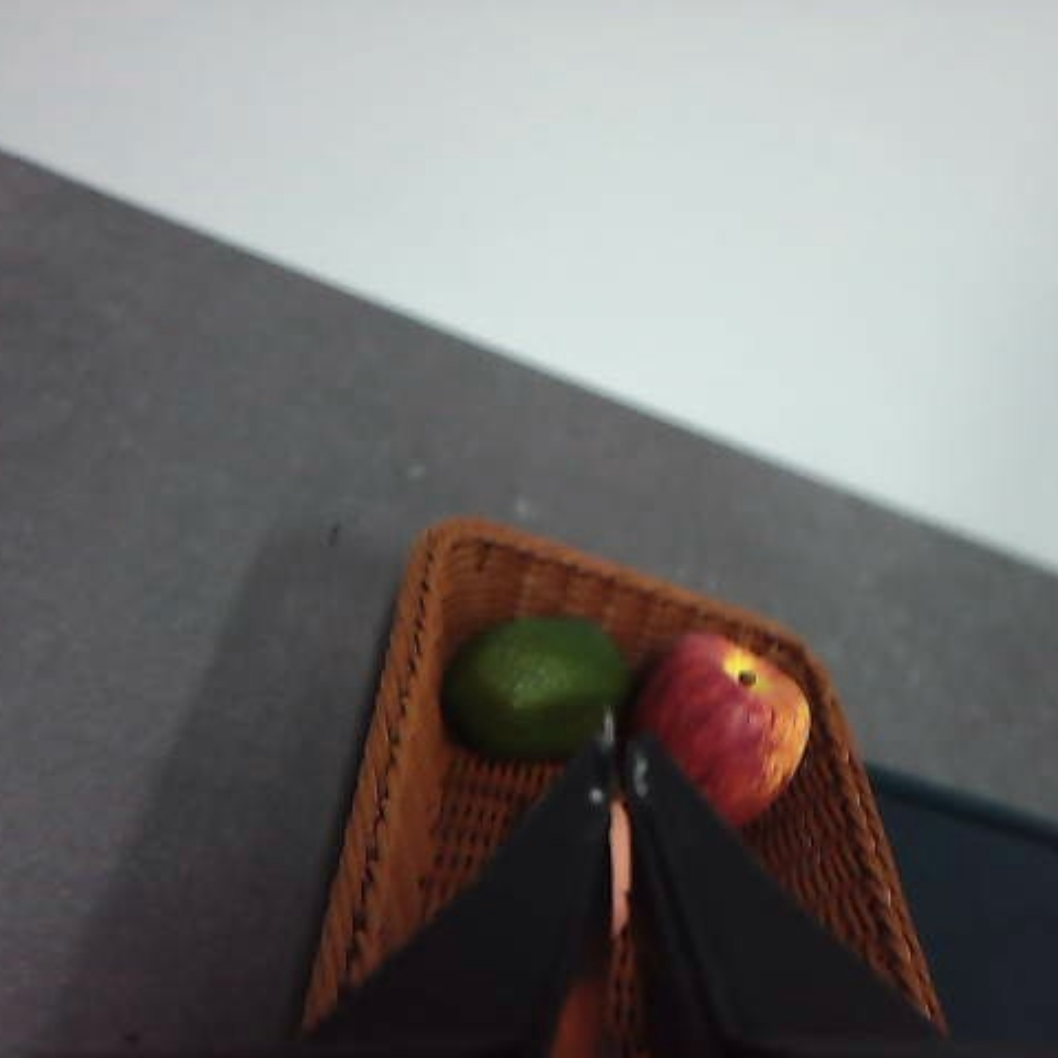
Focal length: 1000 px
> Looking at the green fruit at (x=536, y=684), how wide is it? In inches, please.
3in
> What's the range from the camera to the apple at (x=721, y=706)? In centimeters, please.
38cm
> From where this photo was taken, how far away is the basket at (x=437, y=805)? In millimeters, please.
366mm
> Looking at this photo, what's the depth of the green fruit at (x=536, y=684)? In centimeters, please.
37cm
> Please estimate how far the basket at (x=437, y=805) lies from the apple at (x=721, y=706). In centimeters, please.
11cm
